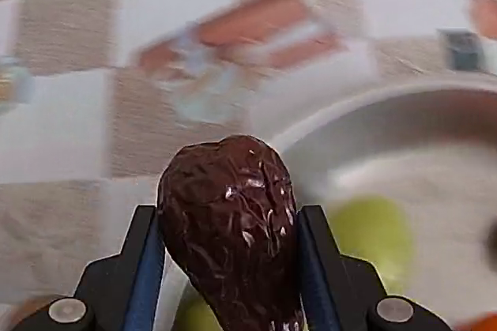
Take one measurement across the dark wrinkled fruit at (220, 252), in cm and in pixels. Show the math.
True size ≈ 2.7 cm
Endpoints: (173, 259), (297, 241)
Apparent size = √((297 − 173)² + (259 − 241)²) = 125 px
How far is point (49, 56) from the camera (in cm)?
25.0
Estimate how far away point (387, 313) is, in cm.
7.3
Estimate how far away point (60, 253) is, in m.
0.194
